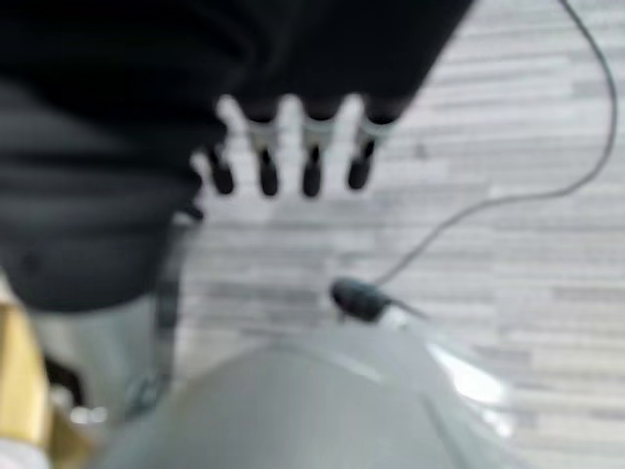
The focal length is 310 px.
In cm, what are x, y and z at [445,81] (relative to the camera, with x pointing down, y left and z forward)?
(-33.8, -29.7, 62.0)

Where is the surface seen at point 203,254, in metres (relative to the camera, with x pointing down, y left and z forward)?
(0.011, 0.213, 0.696)

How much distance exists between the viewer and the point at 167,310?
27.47 inches

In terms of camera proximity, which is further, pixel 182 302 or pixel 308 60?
pixel 182 302

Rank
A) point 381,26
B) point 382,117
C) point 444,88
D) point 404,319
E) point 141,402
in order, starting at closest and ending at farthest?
1. point 381,26
2. point 382,117
3. point 141,402
4. point 404,319
5. point 444,88

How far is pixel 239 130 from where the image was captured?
0.720 meters

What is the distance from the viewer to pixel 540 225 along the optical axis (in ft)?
1.806

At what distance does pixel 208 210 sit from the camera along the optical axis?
709 millimetres

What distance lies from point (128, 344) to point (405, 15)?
163mm

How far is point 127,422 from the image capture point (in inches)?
8.98

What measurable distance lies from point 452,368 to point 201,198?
0.602 meters

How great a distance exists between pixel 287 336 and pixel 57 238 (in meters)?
0.552

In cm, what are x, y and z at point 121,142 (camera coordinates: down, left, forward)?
(-2.6, 4.3, 7.5)

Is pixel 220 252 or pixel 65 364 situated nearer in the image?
pixel 65 364

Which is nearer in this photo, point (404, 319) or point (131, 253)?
point (131, 253)

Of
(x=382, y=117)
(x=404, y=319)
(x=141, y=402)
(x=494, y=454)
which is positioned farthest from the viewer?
(x=404, y=319)

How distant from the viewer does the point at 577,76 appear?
56.6 cm

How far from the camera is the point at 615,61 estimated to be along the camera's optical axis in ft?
1.820

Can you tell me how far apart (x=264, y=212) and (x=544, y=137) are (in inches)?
21.77

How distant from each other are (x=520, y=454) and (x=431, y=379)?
0.488 meters

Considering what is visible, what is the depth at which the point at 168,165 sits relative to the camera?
0.087 metres

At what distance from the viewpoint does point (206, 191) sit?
28.20 inches

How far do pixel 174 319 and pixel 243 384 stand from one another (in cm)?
57.9
